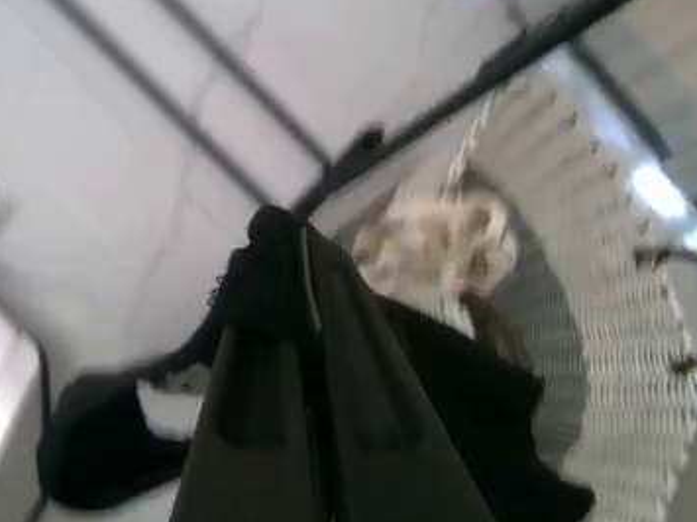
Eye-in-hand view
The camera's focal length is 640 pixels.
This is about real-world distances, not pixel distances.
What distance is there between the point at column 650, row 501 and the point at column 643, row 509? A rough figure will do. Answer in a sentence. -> Measured in 3D, the distance from the point at column 650, row 501 to the point at column 643, row 509 is 0.01 meters.
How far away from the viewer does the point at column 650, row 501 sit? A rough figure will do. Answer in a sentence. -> From the viewpoint of this photo, the point at column 650, row 501 is 0.72 meters away.
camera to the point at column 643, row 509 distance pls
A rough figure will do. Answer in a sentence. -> The camera sees the point at column 643, row 509 at a depth of 0.72 meters.
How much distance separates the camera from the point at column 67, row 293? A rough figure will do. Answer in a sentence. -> From where the picture was taken, the point at column 67, row 293 is about 0.86 meters away.
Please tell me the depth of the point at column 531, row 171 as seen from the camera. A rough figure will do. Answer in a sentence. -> The point at column 531, row 171 lies at roughly 0.85 meters from the camera.
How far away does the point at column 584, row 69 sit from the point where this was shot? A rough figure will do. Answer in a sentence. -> Along the camera's viewing axis, the point at column 584, row 69 is 1.51 meters out.
